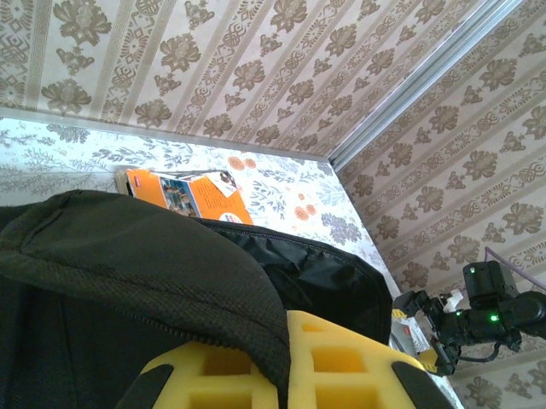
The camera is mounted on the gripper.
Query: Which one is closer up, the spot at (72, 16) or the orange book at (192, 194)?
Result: spot at (72, 16)
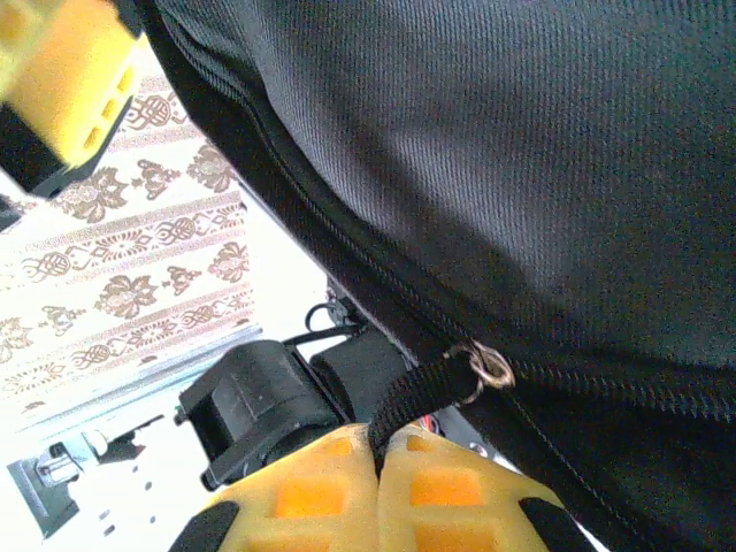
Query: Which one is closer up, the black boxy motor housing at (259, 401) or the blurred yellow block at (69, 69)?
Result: blurred yellow block
